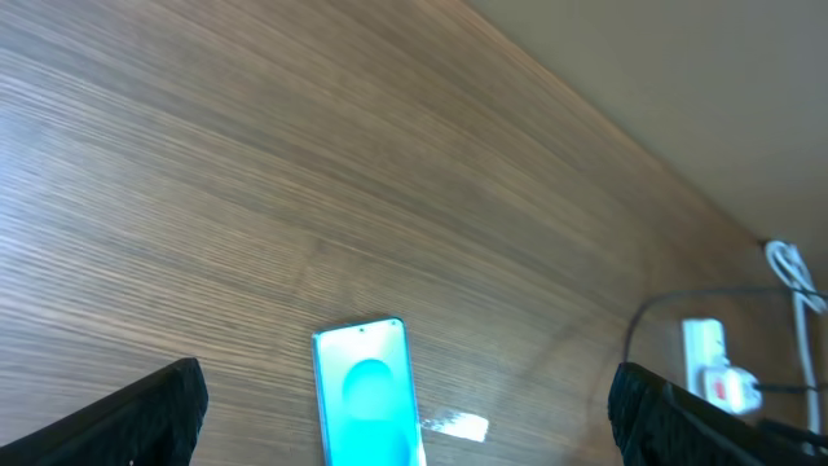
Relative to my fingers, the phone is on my left.
